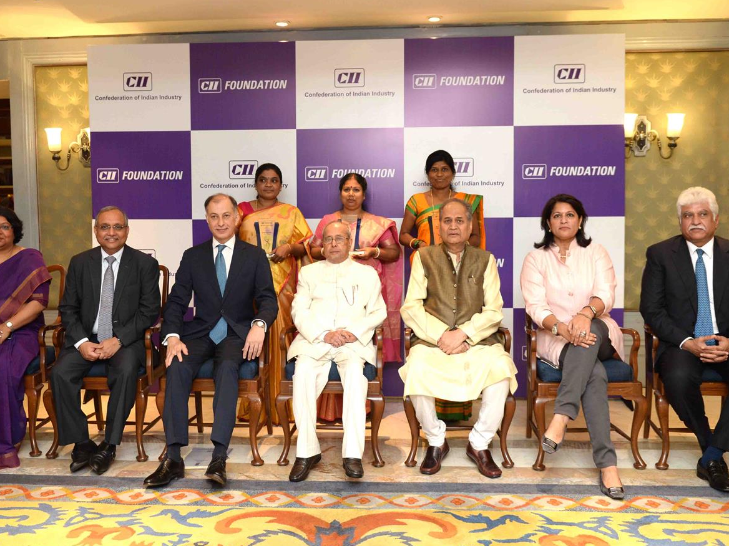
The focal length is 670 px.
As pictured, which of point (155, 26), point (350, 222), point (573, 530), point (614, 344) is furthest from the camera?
point (155, 26)

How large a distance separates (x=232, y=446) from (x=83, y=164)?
3.62 meters

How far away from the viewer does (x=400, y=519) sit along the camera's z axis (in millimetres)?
3023

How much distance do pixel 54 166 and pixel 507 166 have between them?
13.9 feet

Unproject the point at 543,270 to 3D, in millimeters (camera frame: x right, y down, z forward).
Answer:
(1045, -13, 3945)

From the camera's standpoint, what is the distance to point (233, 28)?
5788 millimetres

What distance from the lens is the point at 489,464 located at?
3579 mm

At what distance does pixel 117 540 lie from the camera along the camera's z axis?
2.82 metres

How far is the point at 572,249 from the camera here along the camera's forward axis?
3.95 m

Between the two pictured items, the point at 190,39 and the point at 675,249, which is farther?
the point at 190,39

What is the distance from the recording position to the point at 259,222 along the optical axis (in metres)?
4.73

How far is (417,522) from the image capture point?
9.83ft

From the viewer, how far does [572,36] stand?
505 cm

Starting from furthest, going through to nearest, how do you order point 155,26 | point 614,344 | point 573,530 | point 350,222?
point 155,26, point 350,222, point 614,344, point 573,530

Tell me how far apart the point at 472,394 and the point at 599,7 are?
3404 millimetres

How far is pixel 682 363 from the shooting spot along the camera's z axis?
11.9 feet

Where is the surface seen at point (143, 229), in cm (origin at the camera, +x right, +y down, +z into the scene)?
(-172, -34, 525)

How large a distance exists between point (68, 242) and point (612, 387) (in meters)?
5.15

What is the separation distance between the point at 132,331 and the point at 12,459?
945 mm

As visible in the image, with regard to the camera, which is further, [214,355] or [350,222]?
[350,222]

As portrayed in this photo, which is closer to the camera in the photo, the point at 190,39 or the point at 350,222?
the point at 350,222

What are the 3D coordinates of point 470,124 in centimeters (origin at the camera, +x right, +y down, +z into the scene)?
(80, -113, 512)

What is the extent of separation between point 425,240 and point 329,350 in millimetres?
1411
